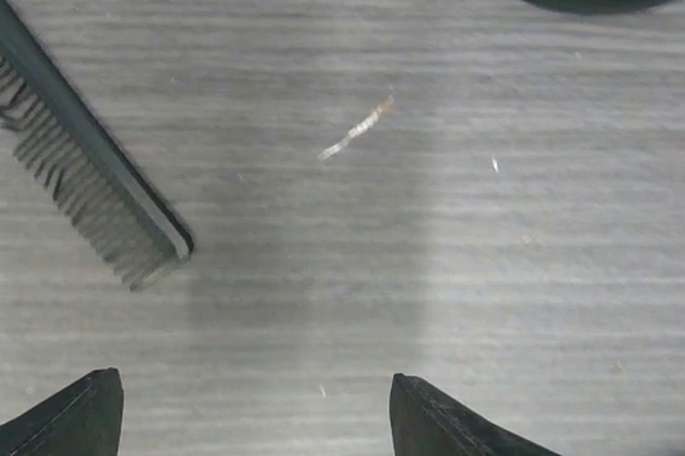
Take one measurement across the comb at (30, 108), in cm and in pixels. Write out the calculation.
Actual span ≈ 2.1 cm
Endpoints: (9, 126), (66, 80)
Span in the image = sqrt((66 - 9)^2 + (126 - 80)^2) = 73 px
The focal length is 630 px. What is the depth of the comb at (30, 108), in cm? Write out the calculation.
Distance from the camera = focal length * actual span / span in the image = 630 * 2.1 / 73 = 18.1 cm
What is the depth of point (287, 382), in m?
0.200
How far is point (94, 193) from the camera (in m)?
0.183
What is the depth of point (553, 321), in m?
0.196
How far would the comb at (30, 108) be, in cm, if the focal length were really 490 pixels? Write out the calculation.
Distance from the camera = focal length * actual span / span in the image = 490 * 2.1 / 73 = 14.1 cm
